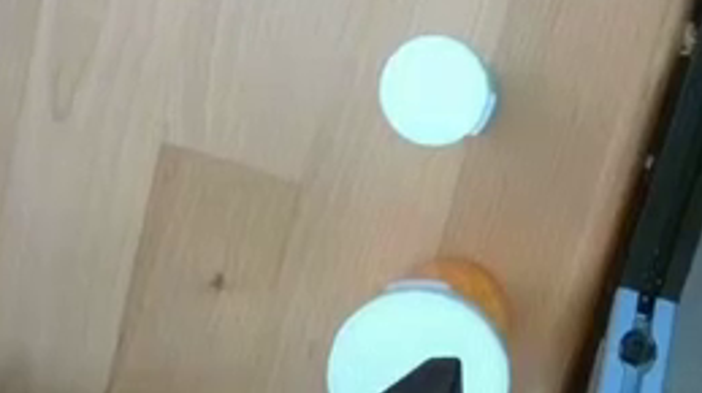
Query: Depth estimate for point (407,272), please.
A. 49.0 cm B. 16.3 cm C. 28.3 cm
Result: C
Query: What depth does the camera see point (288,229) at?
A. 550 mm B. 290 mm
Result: B
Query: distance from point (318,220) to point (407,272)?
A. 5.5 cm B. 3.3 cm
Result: B
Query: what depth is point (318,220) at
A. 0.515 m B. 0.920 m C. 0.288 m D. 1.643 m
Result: C
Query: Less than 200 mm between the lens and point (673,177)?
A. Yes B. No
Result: B
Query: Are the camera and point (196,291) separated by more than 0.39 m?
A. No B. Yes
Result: A
